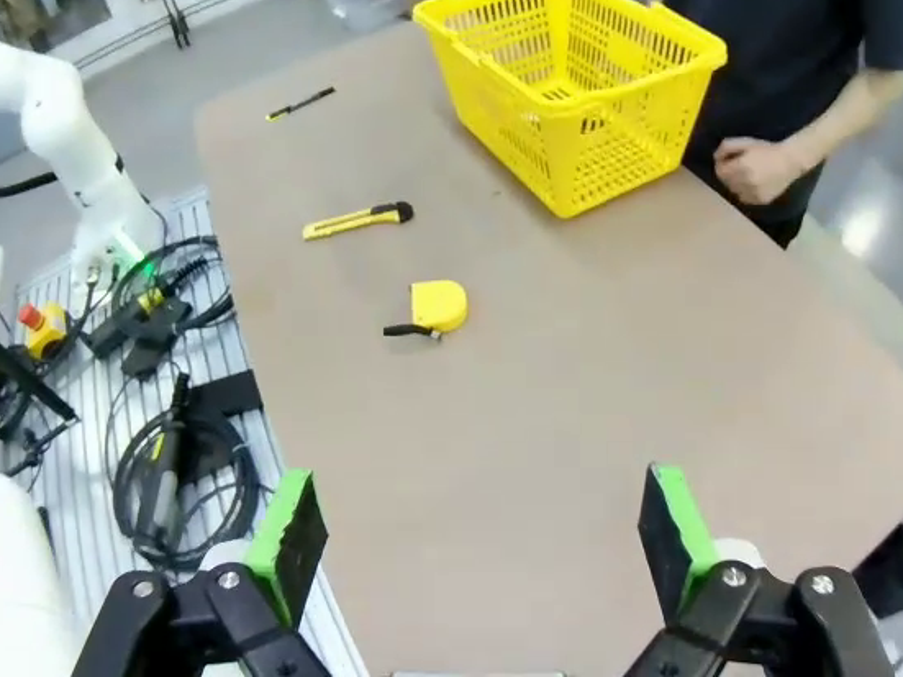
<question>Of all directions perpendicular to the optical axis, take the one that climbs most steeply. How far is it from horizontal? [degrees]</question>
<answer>37 degrees</answer>
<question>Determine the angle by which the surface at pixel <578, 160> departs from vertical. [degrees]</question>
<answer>9 degrees</answer>
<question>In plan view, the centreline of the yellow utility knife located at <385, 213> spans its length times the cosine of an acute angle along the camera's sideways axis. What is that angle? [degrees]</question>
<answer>5 degrees</answer>
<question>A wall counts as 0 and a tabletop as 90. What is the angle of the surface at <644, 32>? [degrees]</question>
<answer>7 degrees</answer>
